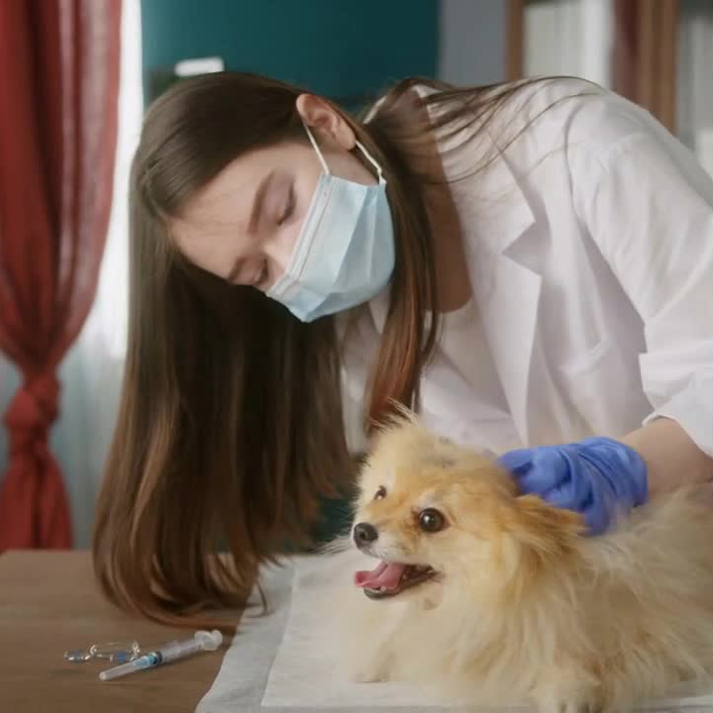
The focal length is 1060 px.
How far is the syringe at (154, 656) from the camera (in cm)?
106.7
